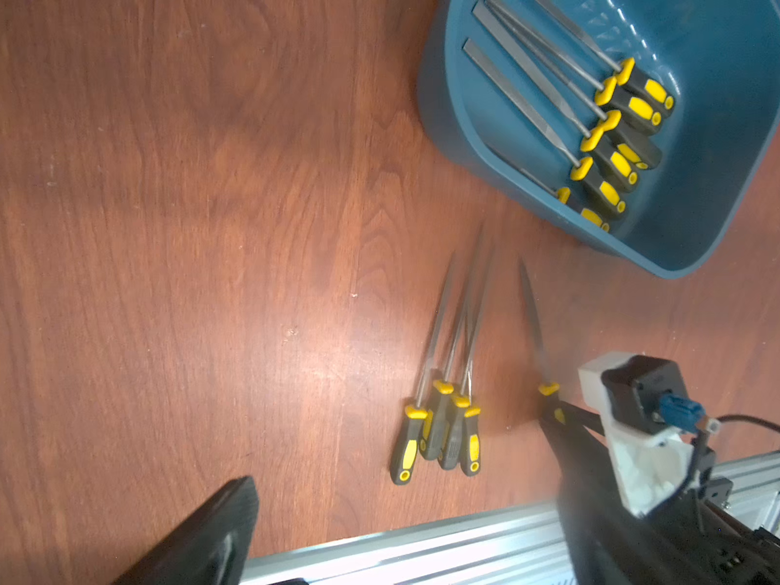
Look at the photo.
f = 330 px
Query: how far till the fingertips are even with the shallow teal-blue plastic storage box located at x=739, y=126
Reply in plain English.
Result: The along-axis distance from the fingertips to the shallow teal-blue plastic storage box located at x=739, y=126 works out to 8 in.
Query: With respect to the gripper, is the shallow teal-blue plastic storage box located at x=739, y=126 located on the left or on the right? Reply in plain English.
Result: To center on the shallow teal-blue plastic storage box located at x=739, y=126, the arm must translate right.
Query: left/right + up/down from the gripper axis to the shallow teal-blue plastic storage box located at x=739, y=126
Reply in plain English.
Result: To center the shallow teal-blue plastic storage box located at x=739, y=126 on the tool axis, the gripper moves 9 in right and 3 in up.
